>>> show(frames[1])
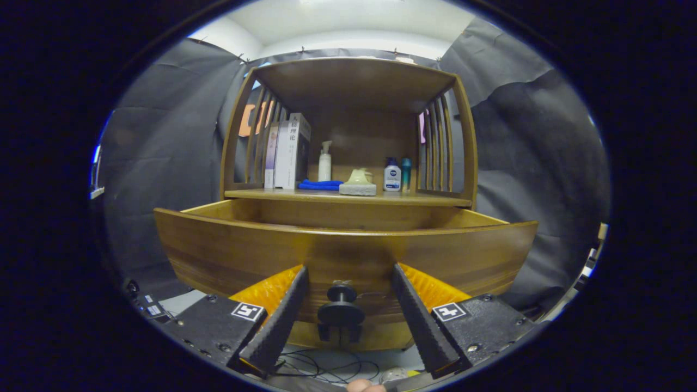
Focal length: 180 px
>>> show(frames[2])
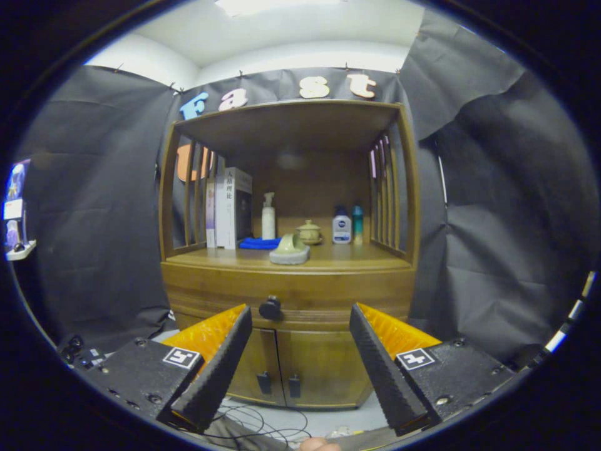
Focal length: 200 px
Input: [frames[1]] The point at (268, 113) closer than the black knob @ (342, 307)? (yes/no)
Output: No
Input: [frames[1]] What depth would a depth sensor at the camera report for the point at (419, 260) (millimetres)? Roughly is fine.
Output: Approx. 137 millimetres
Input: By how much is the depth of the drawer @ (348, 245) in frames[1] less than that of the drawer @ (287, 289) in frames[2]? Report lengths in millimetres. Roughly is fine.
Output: 218 millimetres
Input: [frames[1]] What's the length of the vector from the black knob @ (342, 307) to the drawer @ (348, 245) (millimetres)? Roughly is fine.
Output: Approx. 57 millimetres
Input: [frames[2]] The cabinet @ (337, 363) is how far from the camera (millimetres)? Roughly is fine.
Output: Approx. 343 millimetres
